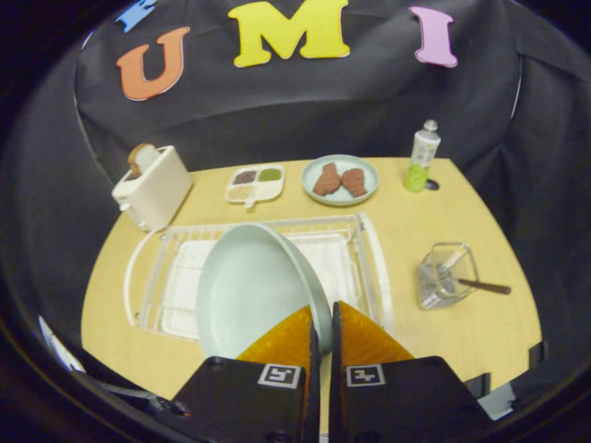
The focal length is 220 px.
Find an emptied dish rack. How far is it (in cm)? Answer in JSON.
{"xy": [337, 239], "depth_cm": 44.7}
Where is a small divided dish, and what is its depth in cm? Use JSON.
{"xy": [254, 186], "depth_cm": 59.6}
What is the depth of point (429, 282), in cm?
32.1
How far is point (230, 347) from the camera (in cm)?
18.4
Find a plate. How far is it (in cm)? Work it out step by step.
Location: (346, 161)
Edge pixels: (302, 180), (378, 180)
Size in pixels = 378 - 302 = 76 px
Physical size ≈ 20.6 cm
Distance from the camera = focal length · physical size / size in pixels = 220 · 20.6 / 76 = 59.6 cm
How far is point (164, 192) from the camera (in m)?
0.45
